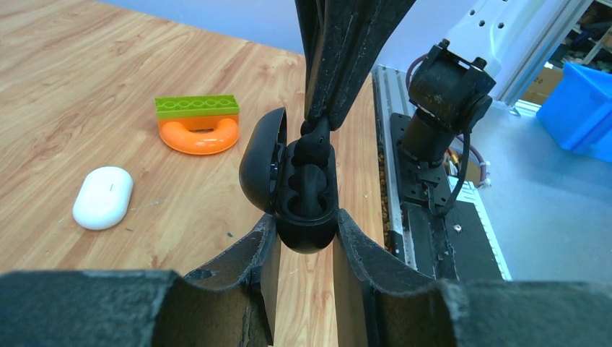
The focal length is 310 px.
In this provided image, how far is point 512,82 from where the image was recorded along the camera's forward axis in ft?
2.16

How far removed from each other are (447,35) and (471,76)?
57 millimetres

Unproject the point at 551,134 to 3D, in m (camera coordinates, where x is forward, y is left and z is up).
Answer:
(0.613, -0.475, 0.084)

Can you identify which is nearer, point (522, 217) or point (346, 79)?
point (346, 79)

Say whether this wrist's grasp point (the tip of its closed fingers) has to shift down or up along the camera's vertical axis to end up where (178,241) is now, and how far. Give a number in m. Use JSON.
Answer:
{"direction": "down", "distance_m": 0.041}

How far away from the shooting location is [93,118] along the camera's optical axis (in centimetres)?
36.9

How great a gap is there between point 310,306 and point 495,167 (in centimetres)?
38.4

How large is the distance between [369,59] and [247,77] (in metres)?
0.44

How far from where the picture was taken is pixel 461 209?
1.276 ft

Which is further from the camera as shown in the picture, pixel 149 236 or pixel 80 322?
pixel 149 236

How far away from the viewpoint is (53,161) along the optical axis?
0.31m

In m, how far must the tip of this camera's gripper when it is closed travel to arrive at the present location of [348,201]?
0.22

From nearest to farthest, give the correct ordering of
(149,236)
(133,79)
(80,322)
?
(80,322) → (149,236) → (133,79)

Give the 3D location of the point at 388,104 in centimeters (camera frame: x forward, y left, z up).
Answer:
(55.8, -13.7, 12.8)

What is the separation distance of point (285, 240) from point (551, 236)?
424mm

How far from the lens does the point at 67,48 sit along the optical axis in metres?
0.46

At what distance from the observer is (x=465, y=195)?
0.41 metres

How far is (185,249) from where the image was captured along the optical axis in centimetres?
27.5

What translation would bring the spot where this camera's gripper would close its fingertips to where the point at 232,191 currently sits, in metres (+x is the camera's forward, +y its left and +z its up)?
(0.185, 0.083, 0.001)

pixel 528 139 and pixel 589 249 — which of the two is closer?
pixel 589 249

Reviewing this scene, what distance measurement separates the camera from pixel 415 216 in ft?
1.21

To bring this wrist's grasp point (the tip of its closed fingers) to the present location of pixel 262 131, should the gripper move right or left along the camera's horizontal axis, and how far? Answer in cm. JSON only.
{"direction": "left", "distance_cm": 1.9}

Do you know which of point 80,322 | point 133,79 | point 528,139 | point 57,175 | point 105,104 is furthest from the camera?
point 528,139

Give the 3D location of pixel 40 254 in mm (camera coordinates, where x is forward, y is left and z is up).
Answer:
(244, 214, -62)

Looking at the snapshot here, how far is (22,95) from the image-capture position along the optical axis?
37.0 cm

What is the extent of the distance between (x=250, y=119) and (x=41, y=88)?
0.26 m

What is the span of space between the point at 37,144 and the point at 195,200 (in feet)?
0.59
